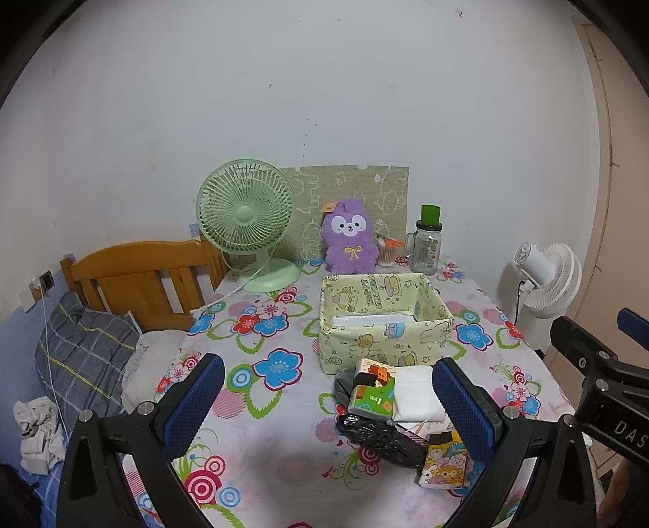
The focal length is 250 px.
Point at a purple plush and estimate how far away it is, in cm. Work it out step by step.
Position in the image: (352, 252)
Opposite edges: (325, 241), (372, 233)
Apparent size = √((372 - 325)² + (241 - 233)²) = 48 px
Physical size ≈ 12.9 cm
Distance = focal length · physical size / apparent size = 250 · 12.9 / 48 = 67.2 cm
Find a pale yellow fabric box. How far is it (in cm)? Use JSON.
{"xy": [409, 294], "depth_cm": 47.0}
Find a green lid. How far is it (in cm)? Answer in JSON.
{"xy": [429, 211], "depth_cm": 59.0}
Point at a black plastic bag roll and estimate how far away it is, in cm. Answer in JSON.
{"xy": [379, 437], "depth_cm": 24.9}
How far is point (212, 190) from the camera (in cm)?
45.0
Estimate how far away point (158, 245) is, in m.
0.69
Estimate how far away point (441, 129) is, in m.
0.58
